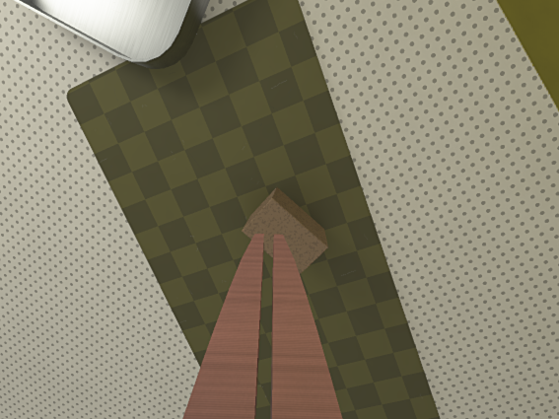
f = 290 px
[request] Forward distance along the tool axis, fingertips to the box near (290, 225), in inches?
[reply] Approximately 3.6 inches.
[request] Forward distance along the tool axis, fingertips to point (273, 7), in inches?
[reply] Approximately 8.6 inches.
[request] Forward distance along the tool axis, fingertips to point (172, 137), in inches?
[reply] Approximately 7.0 inches.
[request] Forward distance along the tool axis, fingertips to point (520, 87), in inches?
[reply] Approximately 6.8 inches.
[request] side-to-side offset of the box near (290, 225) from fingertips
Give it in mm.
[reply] Around 17 millimetres to the right.
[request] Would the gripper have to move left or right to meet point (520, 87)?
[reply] I'm going with right.
